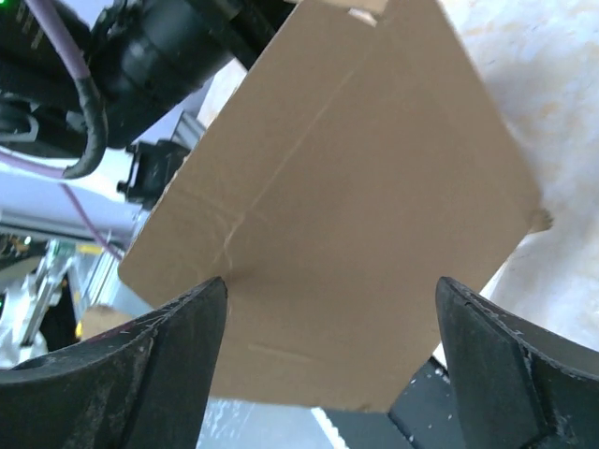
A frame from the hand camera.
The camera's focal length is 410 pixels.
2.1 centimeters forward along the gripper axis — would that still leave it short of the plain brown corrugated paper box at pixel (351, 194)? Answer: yep
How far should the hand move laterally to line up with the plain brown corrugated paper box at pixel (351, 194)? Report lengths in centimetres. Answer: right: 0.8 centimeters
